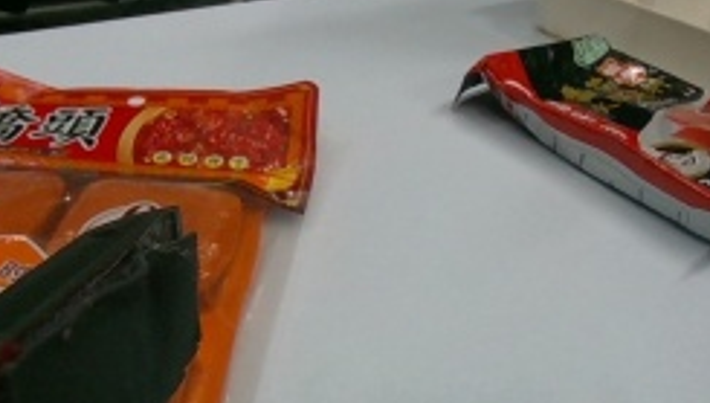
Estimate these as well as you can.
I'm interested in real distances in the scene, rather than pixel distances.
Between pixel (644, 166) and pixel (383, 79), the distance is 0.18 m.
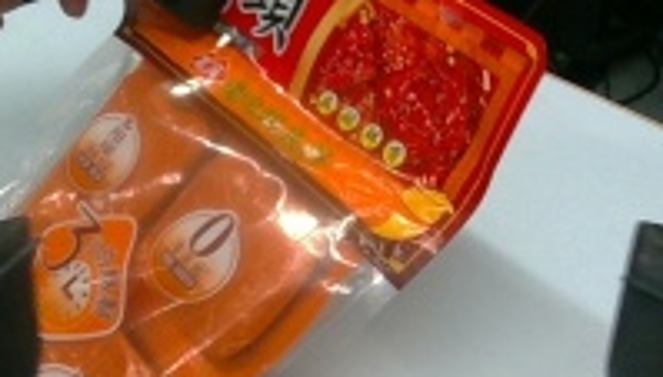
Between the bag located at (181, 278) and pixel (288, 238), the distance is 0.04 m.
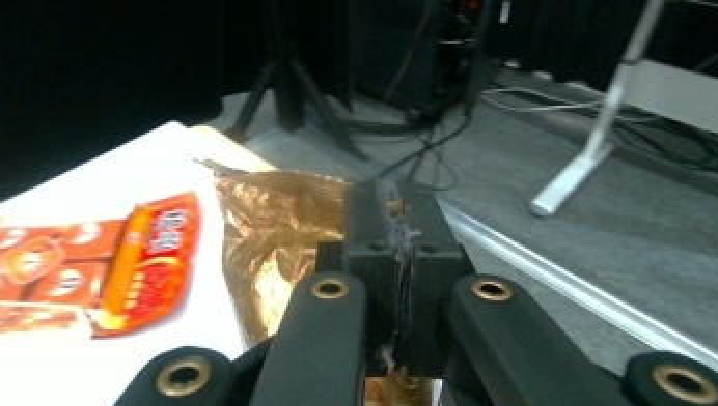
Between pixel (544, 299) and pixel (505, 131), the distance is 0.78 m.
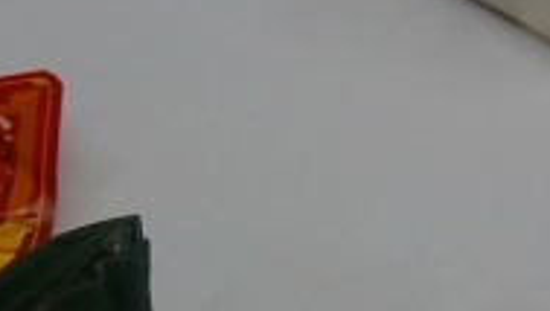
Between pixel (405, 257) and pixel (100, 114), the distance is 0.13 m.
